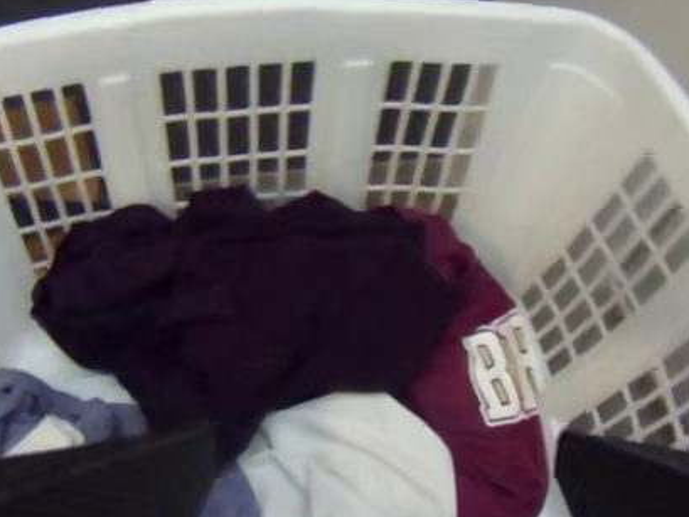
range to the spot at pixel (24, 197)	14.5 inches
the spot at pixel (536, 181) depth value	17.1 inches
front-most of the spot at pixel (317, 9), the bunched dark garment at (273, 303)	the spot at pixel (317, 9)
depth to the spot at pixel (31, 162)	13.8 inches
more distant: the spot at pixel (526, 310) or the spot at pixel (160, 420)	the spot at pixel (526, 310)
